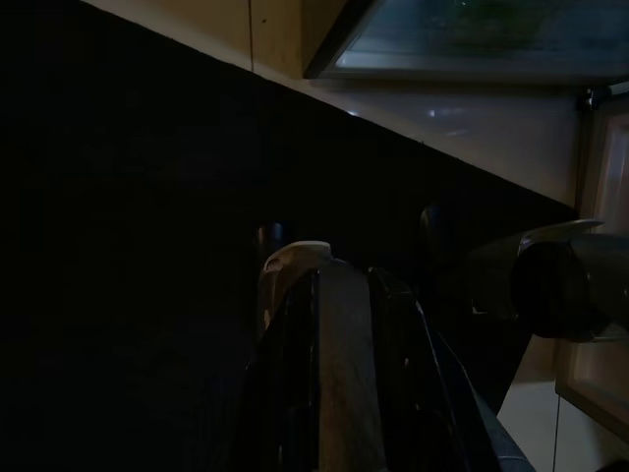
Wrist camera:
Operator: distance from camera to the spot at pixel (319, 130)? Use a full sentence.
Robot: The spot at pixel (319, 130) lies at roughly 660 millimeters from the camera.
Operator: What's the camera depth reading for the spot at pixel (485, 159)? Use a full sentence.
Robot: From the lens, the spot at pixel (485, 159) is about 735 millimeters away.
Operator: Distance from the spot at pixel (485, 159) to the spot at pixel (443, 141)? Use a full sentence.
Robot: As the crow flies, the spot at pixel (443, 141) to the spot at pixel (485, 159) is 92 millimeters.
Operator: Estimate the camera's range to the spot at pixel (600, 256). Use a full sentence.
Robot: The camera is separated from the spot at pixel (600, 256) by 327 millimeters.
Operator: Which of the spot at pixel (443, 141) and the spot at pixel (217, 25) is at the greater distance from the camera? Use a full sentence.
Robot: Seen from the camera, of the spot at pixel (443, 141) and the spot at pixel (217, 25) the further one is the spot at pixel (443, 141).
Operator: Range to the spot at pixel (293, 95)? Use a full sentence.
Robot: The distance from the camera to the spot at pixel (293, 95) is 646 millimeters.
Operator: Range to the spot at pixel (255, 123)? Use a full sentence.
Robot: In camera coordinates, the spot at pixel (255, 123) has a depth of 638 millimeters.
